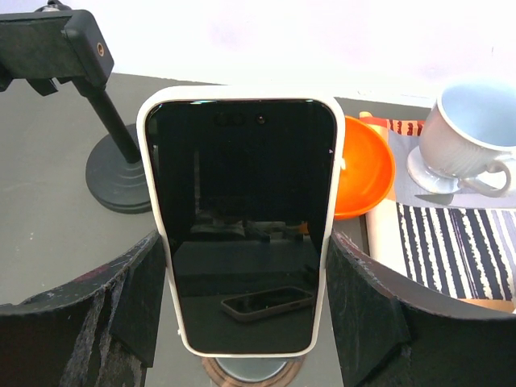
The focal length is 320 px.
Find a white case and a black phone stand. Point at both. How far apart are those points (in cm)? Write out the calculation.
White case: pixel (180, 93), depth ≈ 11.0 cm
Black phone stand: pixel (56, 42), depth ≈ 17.6 cm
Offset across the image ≈ 10.0 cm
Depth offset = 17.6 − 11.0 = 6.6 cm
Total distance = √(offset across the image² + depth offset²) = √(10.0² + 6.6²) = 12.0 cm
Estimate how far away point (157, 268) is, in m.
0.124
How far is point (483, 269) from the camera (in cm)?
29.1
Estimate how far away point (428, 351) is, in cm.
6.2
